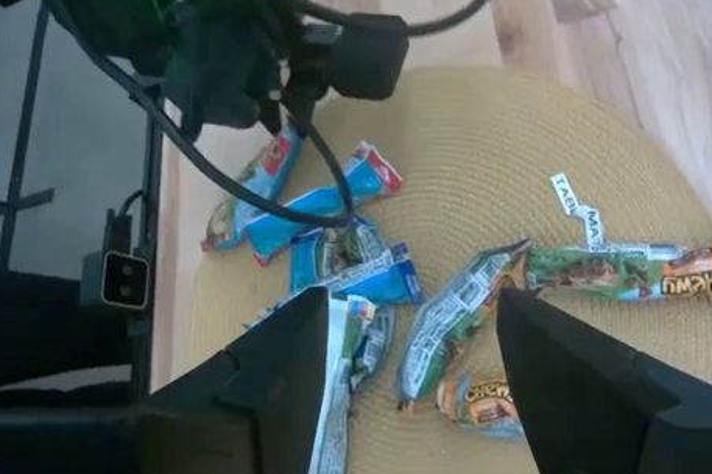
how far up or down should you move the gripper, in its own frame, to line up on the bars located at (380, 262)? Go 87 millimetres down.
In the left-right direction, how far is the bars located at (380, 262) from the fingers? My estimate is 3 millimetres to the left.
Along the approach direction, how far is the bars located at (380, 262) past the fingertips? About 206 millimetres.
